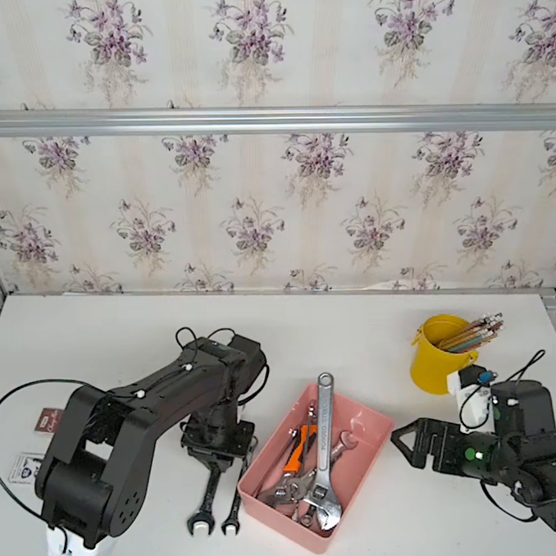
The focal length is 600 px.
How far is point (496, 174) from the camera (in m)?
1.085
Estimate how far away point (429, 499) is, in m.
0.955
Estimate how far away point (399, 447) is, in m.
0.823
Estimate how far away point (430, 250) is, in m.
1.211
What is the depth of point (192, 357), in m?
0.719
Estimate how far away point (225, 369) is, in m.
0.737
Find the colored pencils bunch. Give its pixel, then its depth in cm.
(476, 334), 96.3 cm
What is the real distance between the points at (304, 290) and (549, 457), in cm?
68.3
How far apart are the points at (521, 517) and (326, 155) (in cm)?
66.9
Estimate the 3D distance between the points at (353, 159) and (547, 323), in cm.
51.4
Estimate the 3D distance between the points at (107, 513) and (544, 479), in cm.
43.9
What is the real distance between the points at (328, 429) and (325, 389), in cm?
6.4
